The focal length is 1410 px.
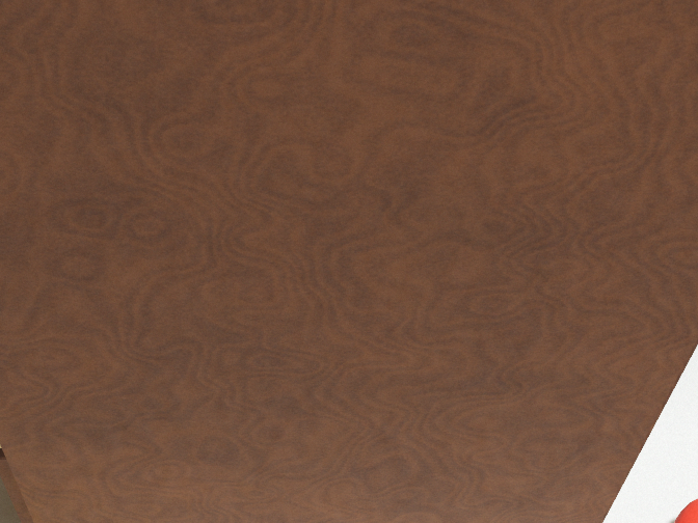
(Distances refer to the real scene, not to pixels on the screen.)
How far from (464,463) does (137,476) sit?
16.4cm

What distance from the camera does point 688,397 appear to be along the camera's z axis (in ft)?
2.87

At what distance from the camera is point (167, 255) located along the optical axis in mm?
526

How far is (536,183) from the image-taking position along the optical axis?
491 millimetres

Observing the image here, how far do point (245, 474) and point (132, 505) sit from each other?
72 millimetres

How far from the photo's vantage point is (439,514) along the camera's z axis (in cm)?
76.3

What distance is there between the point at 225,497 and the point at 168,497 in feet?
0.10

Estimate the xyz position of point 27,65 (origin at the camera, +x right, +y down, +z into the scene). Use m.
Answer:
(-0.098, -0.060, 0.430)

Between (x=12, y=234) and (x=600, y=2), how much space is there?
229 mm

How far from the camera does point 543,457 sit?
699 mm

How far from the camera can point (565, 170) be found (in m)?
0.48

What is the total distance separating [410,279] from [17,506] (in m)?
0.32

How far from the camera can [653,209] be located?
1.663 feet

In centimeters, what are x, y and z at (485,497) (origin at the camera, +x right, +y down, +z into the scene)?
(7.2, 12.5, 74.4)

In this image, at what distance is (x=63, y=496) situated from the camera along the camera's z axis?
28.60 inches

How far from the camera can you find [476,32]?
0.42 m

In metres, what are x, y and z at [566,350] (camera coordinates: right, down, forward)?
(0.093, 0.038, 0.600)
